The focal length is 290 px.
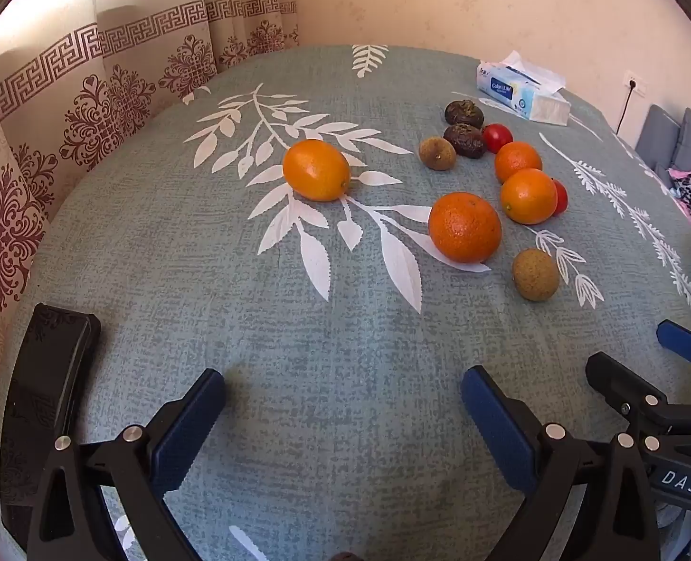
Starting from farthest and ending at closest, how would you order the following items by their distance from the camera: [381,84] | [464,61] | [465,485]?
[464,61], [381,84], [465,485]

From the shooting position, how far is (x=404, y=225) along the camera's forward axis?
16.4 centimetres

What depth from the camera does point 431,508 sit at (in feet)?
0.26

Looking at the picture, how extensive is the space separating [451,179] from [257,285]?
154 millimetres

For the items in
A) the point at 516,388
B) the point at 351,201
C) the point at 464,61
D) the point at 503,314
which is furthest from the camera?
the point at 464,61

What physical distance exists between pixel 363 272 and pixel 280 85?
331mm

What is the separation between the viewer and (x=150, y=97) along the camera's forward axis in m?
0.35

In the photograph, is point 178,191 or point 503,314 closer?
point 503,314

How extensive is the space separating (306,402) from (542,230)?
0.18 metres

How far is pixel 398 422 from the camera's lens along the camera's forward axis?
10.0 cm

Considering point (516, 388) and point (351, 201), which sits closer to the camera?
point (516, 388)

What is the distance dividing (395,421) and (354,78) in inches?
16.03

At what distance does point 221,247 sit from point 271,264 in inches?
1.38

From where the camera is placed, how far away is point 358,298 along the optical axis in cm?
13.5

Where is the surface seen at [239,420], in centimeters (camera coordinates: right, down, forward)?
(-4.1, 5.4, 9.9)

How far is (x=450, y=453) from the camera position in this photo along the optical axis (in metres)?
0.09

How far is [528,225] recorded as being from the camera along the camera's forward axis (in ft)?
0.54

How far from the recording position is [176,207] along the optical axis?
0.18 m

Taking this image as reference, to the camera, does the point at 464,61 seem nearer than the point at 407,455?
No

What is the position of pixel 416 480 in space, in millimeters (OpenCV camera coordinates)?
(26, 72, 86)

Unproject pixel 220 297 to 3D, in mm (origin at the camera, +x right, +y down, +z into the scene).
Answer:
(-61, 8, 134)

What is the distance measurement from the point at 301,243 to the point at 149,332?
0.09 meters

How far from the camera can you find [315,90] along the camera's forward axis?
0.30 m
